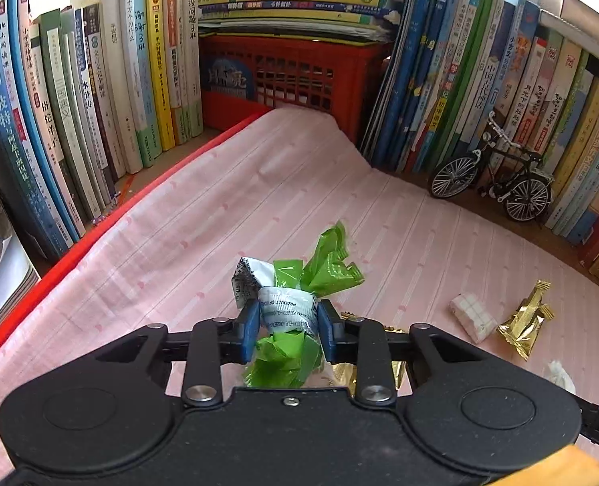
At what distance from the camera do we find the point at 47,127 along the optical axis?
0.177m

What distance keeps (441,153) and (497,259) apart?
0.136 m

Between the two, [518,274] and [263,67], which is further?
[263,67]

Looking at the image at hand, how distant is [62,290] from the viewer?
0.161m

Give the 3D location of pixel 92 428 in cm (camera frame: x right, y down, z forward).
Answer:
(-4.1, 3.8, 4.0)

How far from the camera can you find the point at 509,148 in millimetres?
264

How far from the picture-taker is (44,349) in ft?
0.475

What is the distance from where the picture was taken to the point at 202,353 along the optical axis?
0.252ft

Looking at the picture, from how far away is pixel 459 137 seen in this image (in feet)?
0.942

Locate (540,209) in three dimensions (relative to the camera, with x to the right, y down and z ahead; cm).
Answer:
(30.4, -4.0, 28.6)

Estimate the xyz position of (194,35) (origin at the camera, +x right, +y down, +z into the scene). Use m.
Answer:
(-0.123, -0.245, 0.277)

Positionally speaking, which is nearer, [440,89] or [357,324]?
[357,324]

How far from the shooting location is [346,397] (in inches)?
2.42

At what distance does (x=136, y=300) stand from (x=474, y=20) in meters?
0.393

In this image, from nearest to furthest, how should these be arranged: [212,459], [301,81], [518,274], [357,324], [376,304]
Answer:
[212,459] < [357,324] < [376,304] < [518,274] < [301,81]

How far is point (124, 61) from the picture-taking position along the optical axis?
23.0 centimetres

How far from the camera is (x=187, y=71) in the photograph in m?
0.304

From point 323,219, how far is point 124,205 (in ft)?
0.575

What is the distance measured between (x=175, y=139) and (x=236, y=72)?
118 mm

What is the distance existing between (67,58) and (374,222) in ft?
1.066

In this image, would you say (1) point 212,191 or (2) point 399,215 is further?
(2) point 399,215

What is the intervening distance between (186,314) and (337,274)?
116mm

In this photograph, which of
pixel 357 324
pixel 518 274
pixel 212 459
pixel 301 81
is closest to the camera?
pixel 212 459
